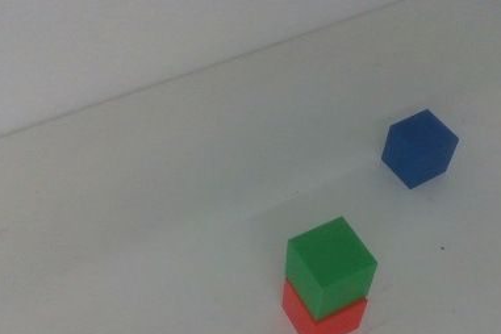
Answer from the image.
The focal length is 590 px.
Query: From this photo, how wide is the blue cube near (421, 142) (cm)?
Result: About 7 cm.
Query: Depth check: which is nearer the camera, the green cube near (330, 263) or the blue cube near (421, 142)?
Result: the green cube
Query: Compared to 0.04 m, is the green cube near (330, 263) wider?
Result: yep
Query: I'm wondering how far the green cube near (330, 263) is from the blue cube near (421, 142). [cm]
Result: It comes to 21 cm.
